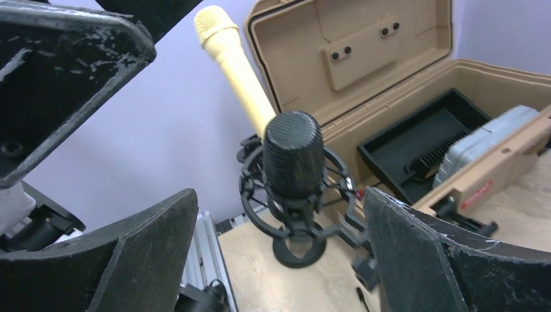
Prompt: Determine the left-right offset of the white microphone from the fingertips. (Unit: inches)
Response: 2.8 inches left

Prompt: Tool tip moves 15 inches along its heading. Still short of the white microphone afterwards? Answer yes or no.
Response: no

